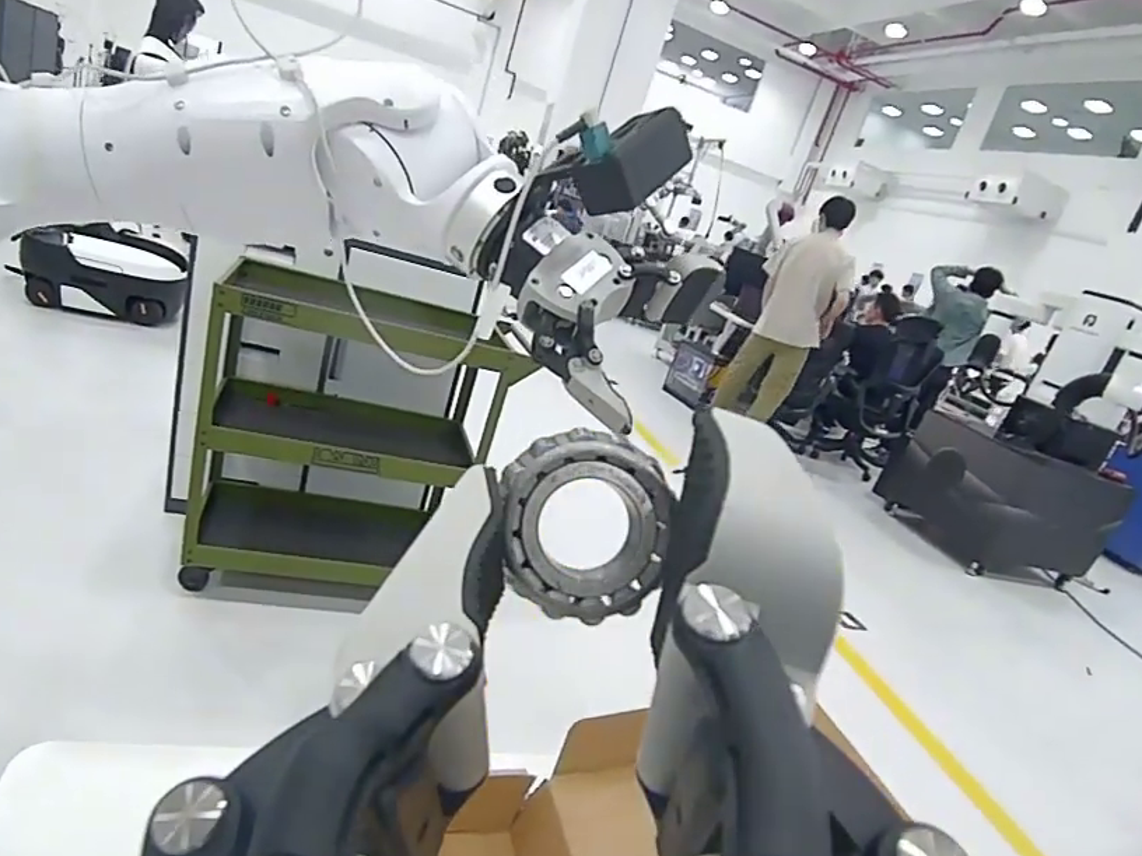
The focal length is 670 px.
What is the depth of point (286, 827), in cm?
6.5
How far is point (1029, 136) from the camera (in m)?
5.33
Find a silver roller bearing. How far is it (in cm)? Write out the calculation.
Pixel: (617, 586)
Opposite edges: (584, 429), (593, 622)
Size in pixels = √((593 − 584)² + (622 − 429)²) = 193 px
Real size ≈ 3.5 cm
Distance from the camera = focal length × real size ÷ size in pixels = 670 × 3.5 ÷ 193 = 12.2 cm
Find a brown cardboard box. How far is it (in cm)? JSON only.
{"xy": [568, 842], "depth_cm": 51.1}
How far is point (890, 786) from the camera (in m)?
1.61
